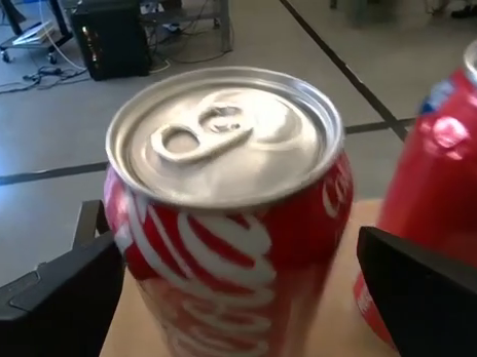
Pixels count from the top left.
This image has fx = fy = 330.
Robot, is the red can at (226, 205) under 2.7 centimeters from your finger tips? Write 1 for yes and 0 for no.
0

